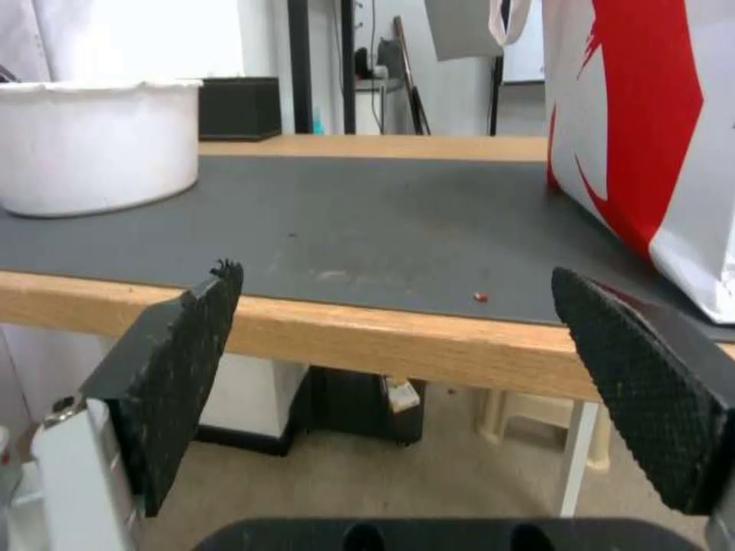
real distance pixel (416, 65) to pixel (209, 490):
265.1 centimetres
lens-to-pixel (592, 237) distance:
34.0 centimetres
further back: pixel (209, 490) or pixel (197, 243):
Pixel (209, 490)
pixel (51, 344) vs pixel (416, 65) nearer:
Pixel (51, 344)
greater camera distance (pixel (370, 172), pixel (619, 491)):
Pixel (619, 491)
